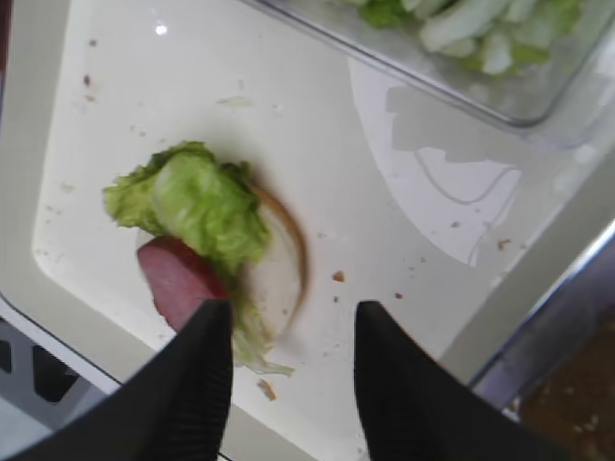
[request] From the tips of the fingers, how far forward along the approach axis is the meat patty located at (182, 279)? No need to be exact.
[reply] 9 cm
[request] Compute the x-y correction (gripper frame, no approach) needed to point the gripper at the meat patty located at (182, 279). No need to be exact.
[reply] 5 cm to the left / 4 cm down
